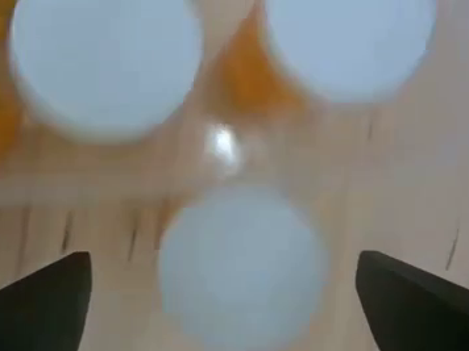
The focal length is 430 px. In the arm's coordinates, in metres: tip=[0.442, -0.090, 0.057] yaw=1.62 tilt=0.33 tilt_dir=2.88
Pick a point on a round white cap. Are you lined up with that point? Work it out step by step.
Round white cap: pixel (243, 251)
Spot straight below the gripper: (224, 265)
Error right in the image ≈ 0.005 m
Error up in the image ≈ 0.004 m
Image right, in the arm's axes = (cos(yaw), sin(yaw)) = (cos(1.62), sin(1.62)) = (-0.049, 0.999)
Image up, in the arm's axes = (-sin(yaw), cos(yaw)) = (-0.999, -0.049)
Move = error right * image right + error up * image up = 0.005 * (-0.049, 0.999) + 0.004 * (-0.999, -0.049) = (-0.004, 0.005) m
Target = tip + move = (0.442, -0.090) + (-0.004, 0.005) = (0.438, -0.085) m
Distance to move = sqrt((-0.004)^2 + 0.005^2) = 0.006 m
Lined up (within 0.02 m)? 0.006 < 0.02, so yes
